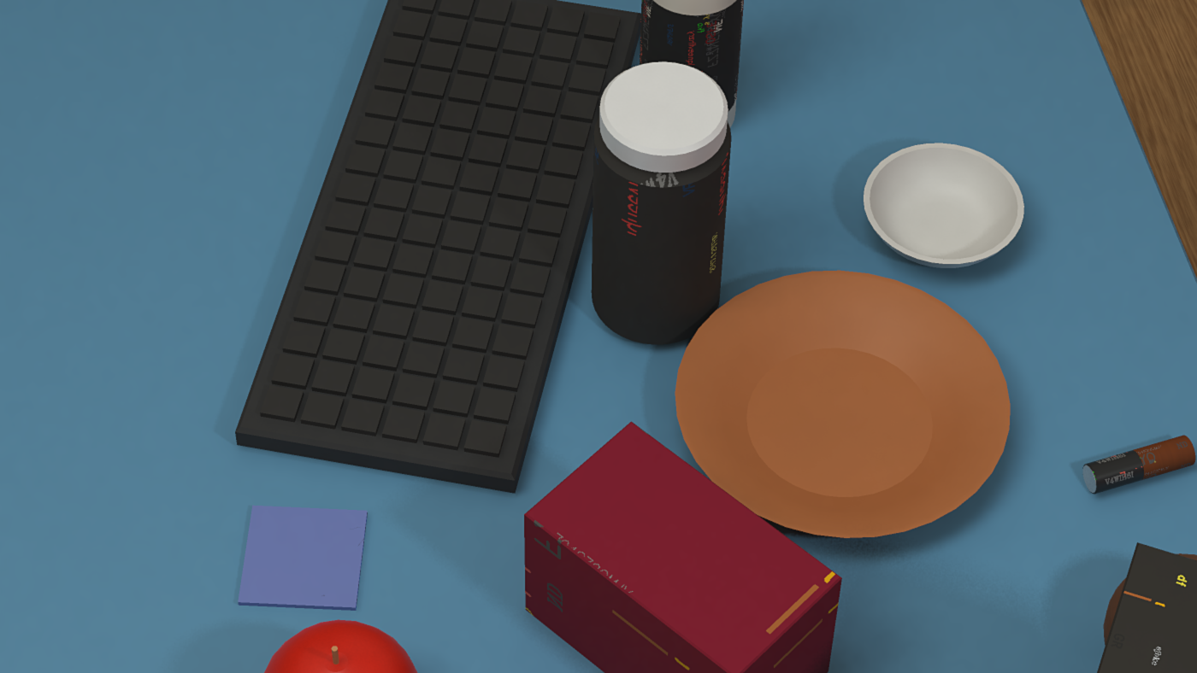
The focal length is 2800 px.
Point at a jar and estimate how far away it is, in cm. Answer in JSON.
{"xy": [659, 201], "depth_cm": 123.0}
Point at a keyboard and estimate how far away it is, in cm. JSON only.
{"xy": [443, 242], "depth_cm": 133.3}
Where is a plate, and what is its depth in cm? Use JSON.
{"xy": [842, 404], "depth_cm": 129.2}
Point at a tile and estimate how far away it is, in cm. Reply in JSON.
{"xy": [303, 558], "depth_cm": 123.8}
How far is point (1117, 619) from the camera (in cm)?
103.1
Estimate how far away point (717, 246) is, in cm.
127.9
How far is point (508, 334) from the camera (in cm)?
129.9
